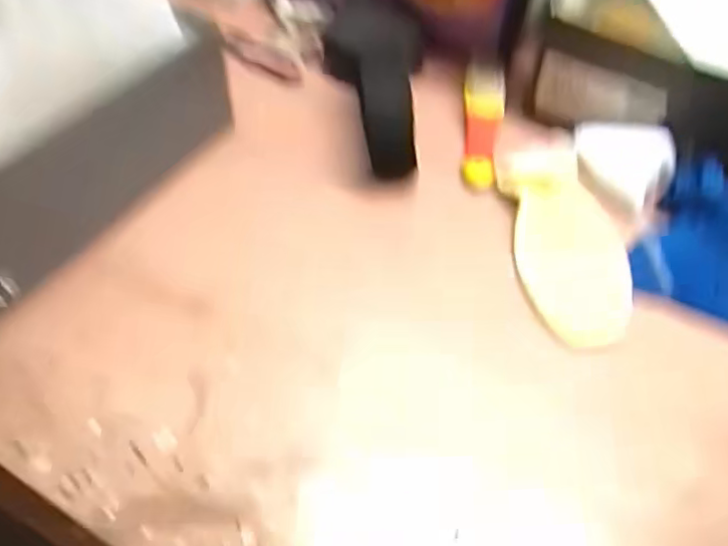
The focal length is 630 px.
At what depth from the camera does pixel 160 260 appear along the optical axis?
1.418ft

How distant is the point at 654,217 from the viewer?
18.73 inches

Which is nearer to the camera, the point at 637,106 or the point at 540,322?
the point at 540,322

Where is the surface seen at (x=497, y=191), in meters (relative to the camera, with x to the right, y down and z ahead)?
(0.103, -0.063, 0.481)

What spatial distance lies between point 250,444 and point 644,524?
21.6 cm

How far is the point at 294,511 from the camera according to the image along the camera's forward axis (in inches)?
12.67

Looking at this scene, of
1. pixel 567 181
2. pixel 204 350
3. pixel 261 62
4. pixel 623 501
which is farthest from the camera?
pixel 261 62

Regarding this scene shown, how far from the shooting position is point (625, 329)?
0.39m

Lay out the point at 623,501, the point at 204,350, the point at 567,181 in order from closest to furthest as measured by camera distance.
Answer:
the point at 623,501, the point at 204,350, the point at 567,181

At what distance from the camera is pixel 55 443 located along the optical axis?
344mm

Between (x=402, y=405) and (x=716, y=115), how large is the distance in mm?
319

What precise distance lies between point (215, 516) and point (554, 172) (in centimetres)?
33.1

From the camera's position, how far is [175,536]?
0.32 metres

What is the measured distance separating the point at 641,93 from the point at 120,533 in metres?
0.46

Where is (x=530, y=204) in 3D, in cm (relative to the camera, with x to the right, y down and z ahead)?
(12.2, -5.0, 45.7)

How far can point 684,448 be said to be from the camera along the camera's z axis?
0.35m

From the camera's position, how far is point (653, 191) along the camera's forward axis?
473 millimetres

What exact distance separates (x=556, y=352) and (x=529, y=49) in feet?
0.95

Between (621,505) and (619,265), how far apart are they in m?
0.16

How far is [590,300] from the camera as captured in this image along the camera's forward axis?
1.331 feet

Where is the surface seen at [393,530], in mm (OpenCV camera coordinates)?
(15, 131, 322)

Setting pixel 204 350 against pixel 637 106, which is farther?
pixel 637 106

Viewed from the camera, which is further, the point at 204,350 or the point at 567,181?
the point at 567,181
